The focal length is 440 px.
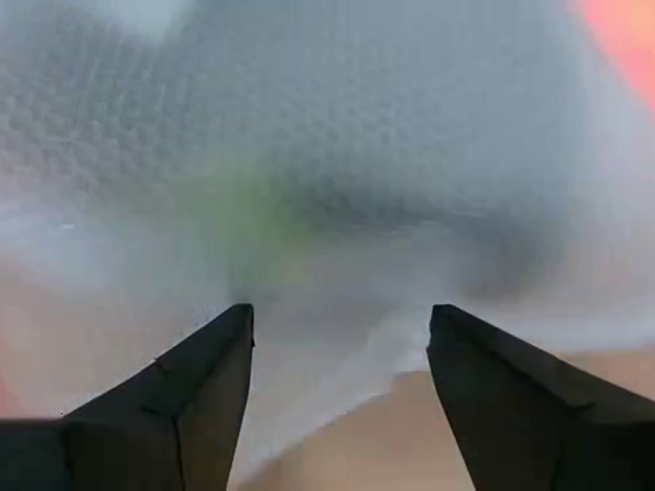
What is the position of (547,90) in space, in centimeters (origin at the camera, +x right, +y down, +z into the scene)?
(7.0, -4.9, 14.4)

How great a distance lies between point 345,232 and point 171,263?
0.172 feet

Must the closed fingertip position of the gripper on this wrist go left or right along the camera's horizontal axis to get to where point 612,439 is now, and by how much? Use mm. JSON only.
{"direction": "right", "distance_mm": 30}

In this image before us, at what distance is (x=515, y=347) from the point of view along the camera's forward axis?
82 millimetres

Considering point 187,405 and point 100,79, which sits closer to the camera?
point 187,405

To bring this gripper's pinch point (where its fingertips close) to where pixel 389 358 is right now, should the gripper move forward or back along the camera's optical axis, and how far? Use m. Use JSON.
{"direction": "forward", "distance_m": 0.026}

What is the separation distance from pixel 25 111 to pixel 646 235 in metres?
0.193

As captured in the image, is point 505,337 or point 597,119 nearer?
point 505,337

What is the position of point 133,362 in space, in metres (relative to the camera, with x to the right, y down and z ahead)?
(-0.056, 0.034, 0.124)

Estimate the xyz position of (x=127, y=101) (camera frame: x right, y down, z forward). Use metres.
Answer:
(-0.060, -0.043, 0.128)

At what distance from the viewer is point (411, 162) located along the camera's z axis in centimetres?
13.8

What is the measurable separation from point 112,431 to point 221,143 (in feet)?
0.336

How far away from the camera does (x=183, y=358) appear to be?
2.91 inches

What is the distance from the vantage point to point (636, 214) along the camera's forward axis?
0.145 m

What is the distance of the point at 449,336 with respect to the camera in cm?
9.3

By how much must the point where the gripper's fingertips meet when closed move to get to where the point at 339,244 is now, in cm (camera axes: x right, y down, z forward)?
(0.0, -1.9, 2.5)

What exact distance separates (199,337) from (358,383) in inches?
2.58

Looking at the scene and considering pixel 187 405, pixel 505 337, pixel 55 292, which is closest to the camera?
pixel 187 405

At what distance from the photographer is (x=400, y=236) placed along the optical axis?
137mm

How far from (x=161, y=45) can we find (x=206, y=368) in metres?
0.104

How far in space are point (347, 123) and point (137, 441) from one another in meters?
0.110

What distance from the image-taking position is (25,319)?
12.1 centimetres

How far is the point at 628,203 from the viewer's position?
145mm

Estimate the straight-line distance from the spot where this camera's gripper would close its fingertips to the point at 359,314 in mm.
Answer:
26

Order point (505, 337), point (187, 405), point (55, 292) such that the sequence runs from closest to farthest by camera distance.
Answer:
point (187, 405) → point (505, 337) → point (55, 292)

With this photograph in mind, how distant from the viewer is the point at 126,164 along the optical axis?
127 mm
